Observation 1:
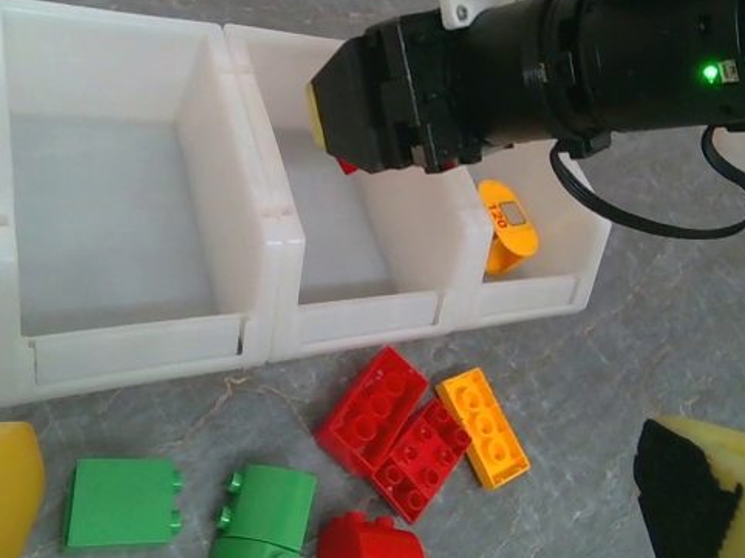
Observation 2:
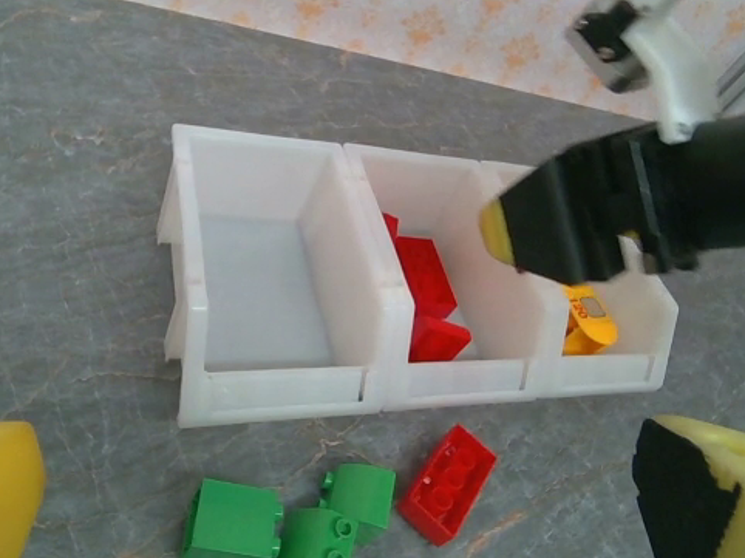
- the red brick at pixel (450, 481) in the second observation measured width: 4 cm
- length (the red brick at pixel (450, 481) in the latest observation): 7 cm
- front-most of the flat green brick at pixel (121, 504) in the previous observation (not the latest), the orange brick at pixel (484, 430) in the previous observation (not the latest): the flat green brick
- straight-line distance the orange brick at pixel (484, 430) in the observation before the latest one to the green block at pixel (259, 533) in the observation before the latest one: 16 cm
